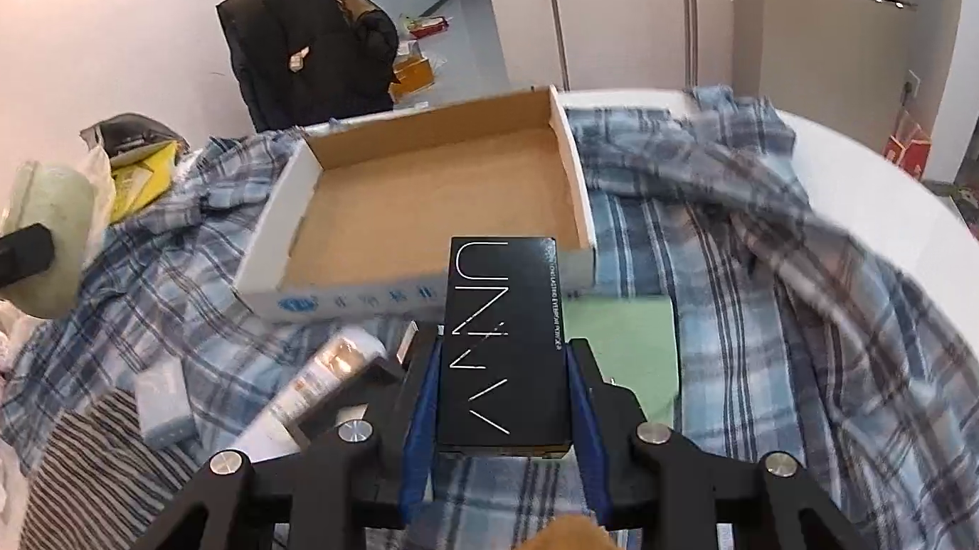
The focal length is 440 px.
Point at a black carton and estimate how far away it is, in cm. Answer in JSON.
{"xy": [505, 399], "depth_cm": 10.5}
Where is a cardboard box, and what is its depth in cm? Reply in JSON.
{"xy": [363, 216], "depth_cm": 34.6}
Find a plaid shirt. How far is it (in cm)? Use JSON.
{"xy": [813, 351], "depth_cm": 18.5}
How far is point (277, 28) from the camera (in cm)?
128.2
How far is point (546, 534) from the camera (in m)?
0.15
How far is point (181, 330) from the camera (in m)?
0.29
